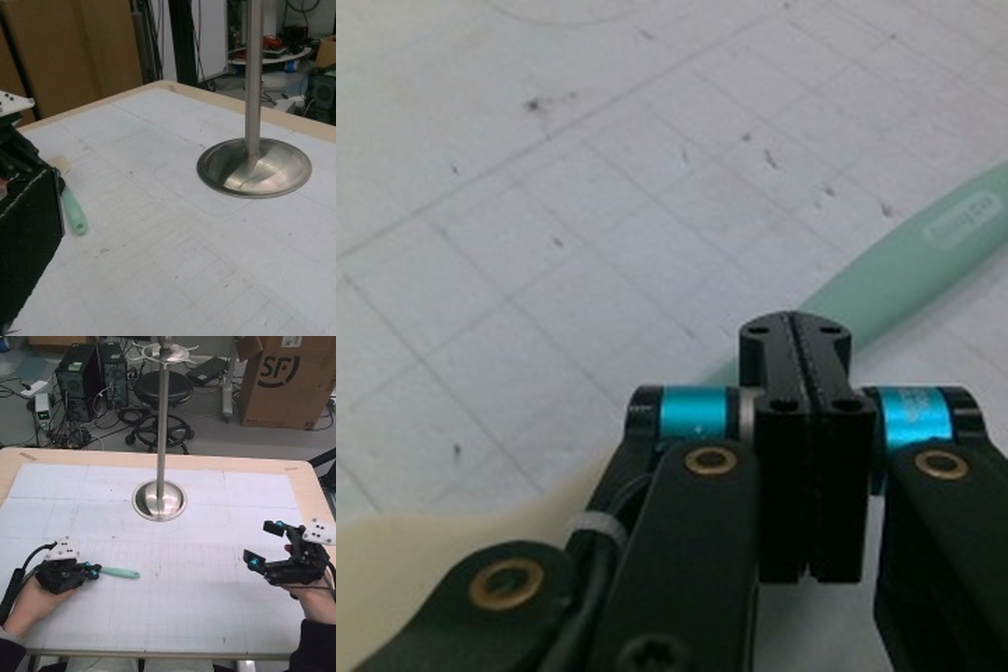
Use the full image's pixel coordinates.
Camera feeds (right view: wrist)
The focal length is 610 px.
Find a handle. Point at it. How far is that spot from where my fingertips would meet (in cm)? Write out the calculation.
Where the fingertips would meet: at (783, 376), depth ≈ 11.4 cm
Handle: at (942, 245), depth ≈ 13.5 cm
Forward = object depth - fingertip depth = 13.5 - 11.4 = 2.1 cm
Right of the fingertips ≈ 3.7 cm
Down from the fingertips ≈ -2.8 cm
Straight-line distance = sqrt(forward^2 + right^2 + down^2) = sqrt(2.1^2 + 3.7^2 + (-2.8)^2) = 5.1 cm
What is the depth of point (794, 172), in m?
0.149
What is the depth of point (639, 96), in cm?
15.7
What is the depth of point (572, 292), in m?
0.123
